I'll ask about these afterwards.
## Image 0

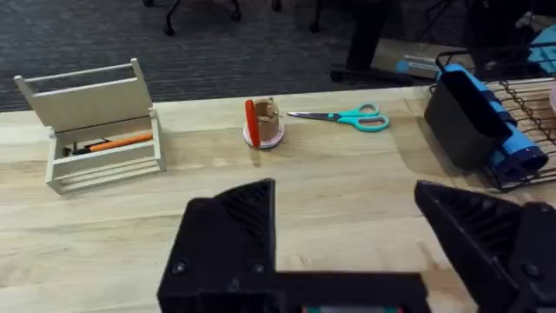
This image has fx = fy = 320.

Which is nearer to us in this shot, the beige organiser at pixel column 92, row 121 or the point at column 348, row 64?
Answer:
beige organiser at pixel column 92, row 121
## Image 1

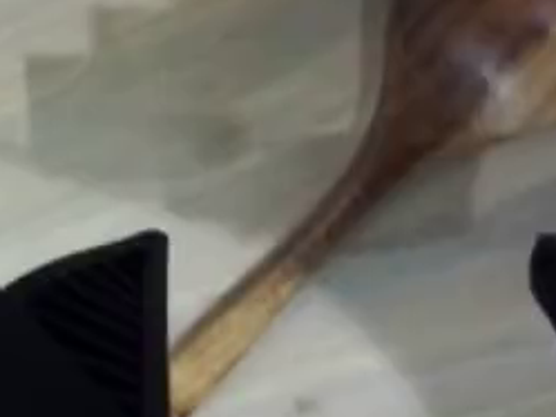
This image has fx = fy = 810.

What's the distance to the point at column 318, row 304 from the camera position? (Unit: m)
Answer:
0.27
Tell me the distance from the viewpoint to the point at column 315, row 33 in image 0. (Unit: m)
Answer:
2.32
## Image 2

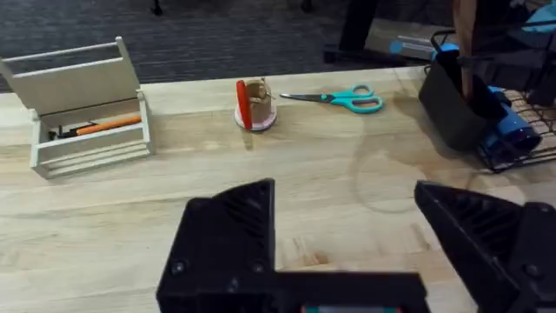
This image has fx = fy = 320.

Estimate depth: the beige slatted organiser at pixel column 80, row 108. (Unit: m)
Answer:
0.57
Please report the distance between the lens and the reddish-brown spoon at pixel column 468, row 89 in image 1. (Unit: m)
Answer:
0.22
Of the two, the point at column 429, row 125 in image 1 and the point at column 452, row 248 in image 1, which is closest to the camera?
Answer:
point at column 429, row 125 in image 1
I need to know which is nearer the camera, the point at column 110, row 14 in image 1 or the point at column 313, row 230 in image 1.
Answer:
point at column 110, row 14 in image 1
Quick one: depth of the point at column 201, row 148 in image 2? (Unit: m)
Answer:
0.58
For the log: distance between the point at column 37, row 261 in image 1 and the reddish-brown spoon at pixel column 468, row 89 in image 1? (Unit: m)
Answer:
0.14
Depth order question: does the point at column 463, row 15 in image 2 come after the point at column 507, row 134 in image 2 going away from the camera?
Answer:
No.
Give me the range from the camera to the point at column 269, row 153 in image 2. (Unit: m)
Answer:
0.58
